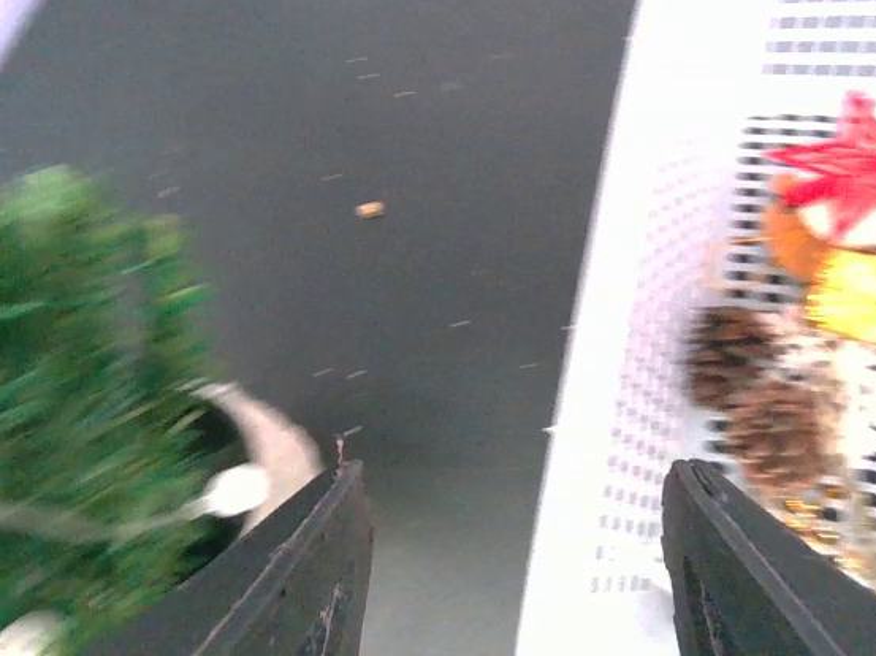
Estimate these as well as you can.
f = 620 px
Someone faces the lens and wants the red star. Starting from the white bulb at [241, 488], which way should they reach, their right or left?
left

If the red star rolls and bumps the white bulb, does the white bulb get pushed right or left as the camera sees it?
left

